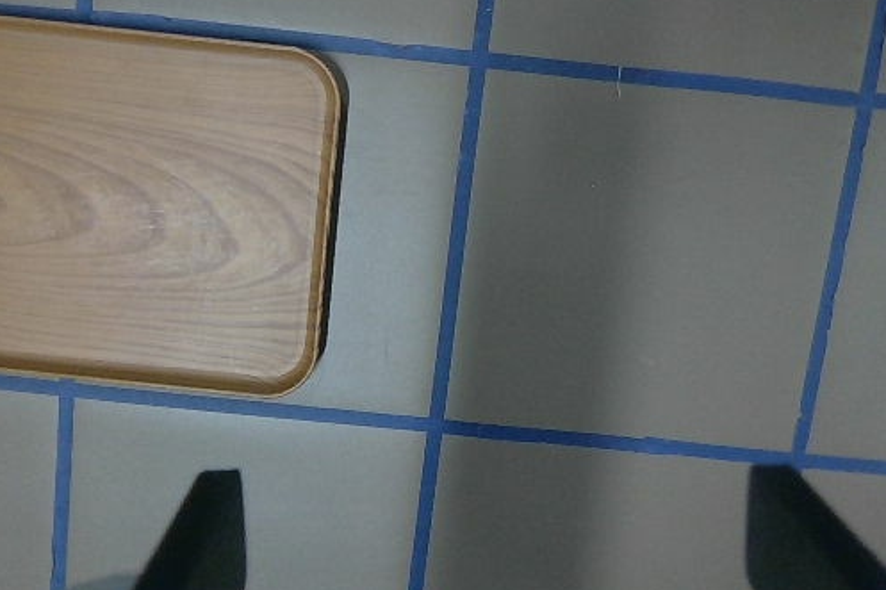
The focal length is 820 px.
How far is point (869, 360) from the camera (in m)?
0.54
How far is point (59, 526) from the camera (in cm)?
55.3
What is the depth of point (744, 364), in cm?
53.7
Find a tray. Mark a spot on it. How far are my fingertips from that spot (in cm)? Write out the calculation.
Where the fingertips would meet: at (489, 486), depth ≈ 16.0 cm
Tray: at (90, 200), depth ≈ 51.7 cm
Ahead = object depth - fingertip depth = 51.7 - 16.0 = 35.7 cm
Right of the fingertips ≈ -22.4 cm
Down from the fingertips ≈ -4.9 cm
Straight-line distance = √(ahead² + right² + down²) = √(35.7² + (-22.4)² + (-4.9)²) = 42.4 cm
